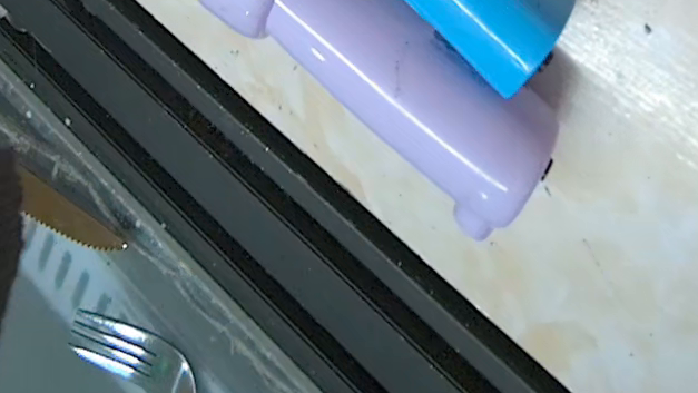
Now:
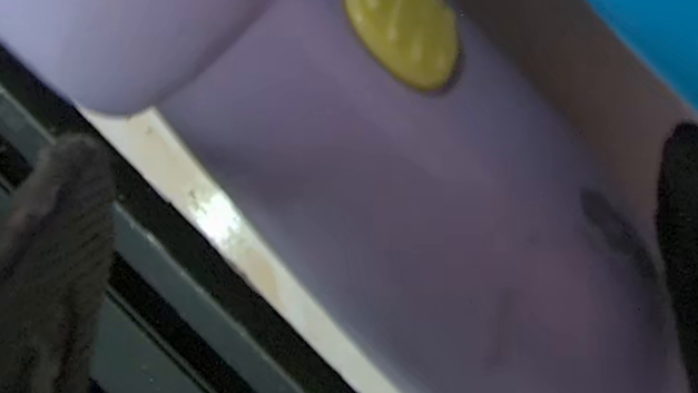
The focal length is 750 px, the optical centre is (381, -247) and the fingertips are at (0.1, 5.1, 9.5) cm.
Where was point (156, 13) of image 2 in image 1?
out of view
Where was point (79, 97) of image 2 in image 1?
[237, 31]
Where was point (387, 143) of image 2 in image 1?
[349, 16]
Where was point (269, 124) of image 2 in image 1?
[303, 18]
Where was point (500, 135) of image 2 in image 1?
[390, 7]
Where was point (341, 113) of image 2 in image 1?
[329, 8]
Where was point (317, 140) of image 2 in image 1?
[323, 19]
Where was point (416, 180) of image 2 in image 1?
[360, 27]
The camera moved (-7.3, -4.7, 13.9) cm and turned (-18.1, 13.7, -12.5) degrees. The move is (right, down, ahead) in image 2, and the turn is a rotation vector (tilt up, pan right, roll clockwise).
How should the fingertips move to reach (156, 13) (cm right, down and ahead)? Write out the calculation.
Same point in image 1: out of view, so can't triangulate
Depth by eye ~ 7.7 cm
Right of the camera ~ -2.3 cm
Down from the camera ~ 2.5 cm
From the fingertips = (right, down, depth) - fingertips = (-2.3, 2.5, 7.7) - (0.1, 5.1, 9.5) = (-2.4, -2.6, -1.8) cm
Is that point where the fingertips would close? no
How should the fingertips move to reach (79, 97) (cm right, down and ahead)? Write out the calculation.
Same point in image 1: (237, 31)
Lens distortion: small
Without the rotation = (237, 31) rotated by (18.1, -13.7, 12.5) degrees = (19, -263)
Disparity in y = -263 - 97 = -360 px
Pixels from centre = -263 - (-247) = -16 px
Depth = (focal length * move down - pixels from centre * move ahead) / disparity = (750 * (-4.7) - (-16) * 13.9) / (-360) = (-3525 - (-222.4)) / (-360) = -3302.6 / (-360) = 9.2 cm
Right of the camera ~ -3.7 cm
Down from the camera ~ 3.9 cm
From the fingertips = (right, down, depth) - fingertips = (-3.7, 3.9, 9.2) - (0.1, 5.1, 9.5) = (-3.8, -1.2, -0.3) cm
Is that point where the fingertips would close? maybe
